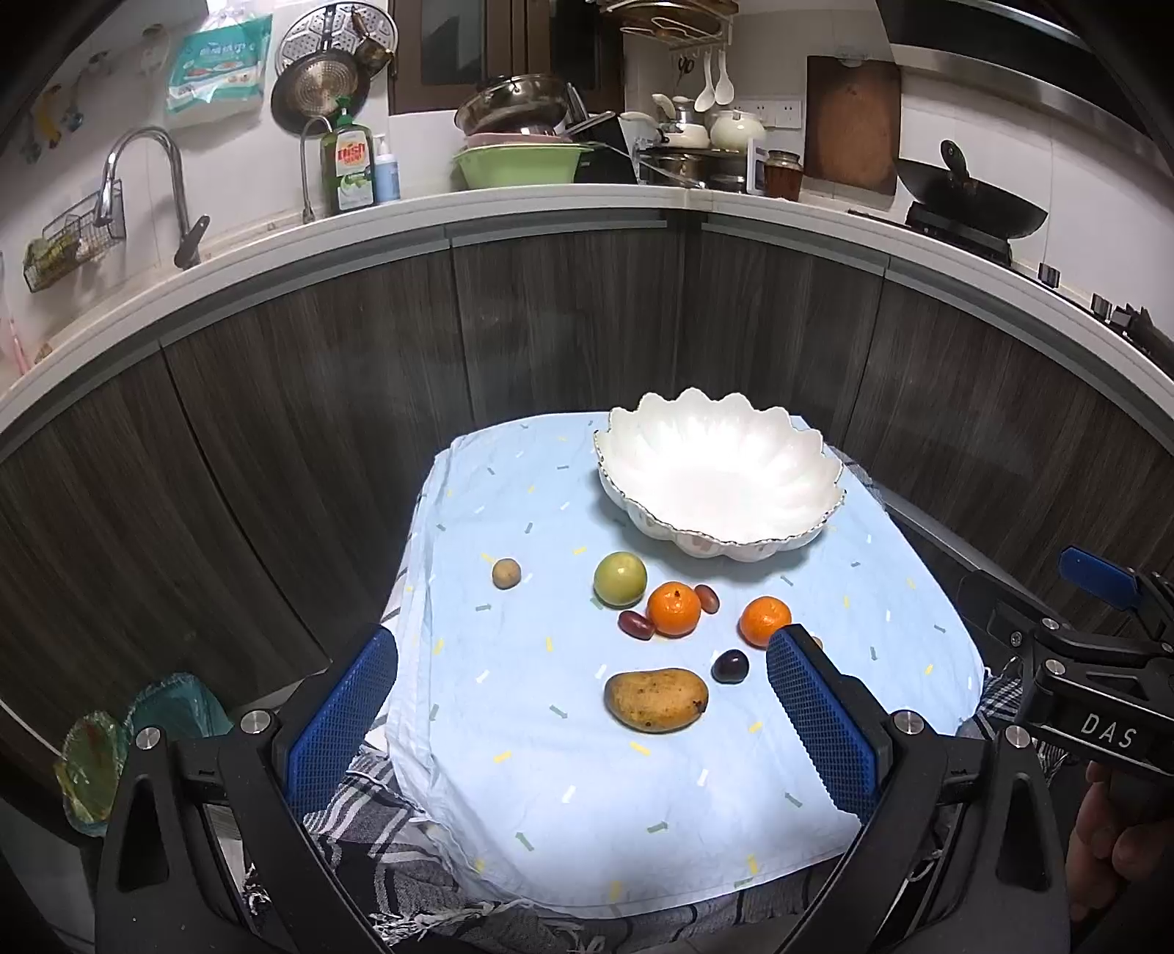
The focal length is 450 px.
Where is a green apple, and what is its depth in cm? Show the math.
Pixel: (621, 577)
Edge pixels: (620, 551), (620, 607)
Size in the image = 607 - 551 = 56 px
Actual size: about 4.9 cm
Depth = focal length * actual size / size in the image = 450 * 4.9 / 56 = 39.4 cm
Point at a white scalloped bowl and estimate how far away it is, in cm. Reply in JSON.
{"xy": [719, 478], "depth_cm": 53.1}
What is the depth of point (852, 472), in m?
0.542
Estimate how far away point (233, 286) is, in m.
0.357
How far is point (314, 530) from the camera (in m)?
0.589
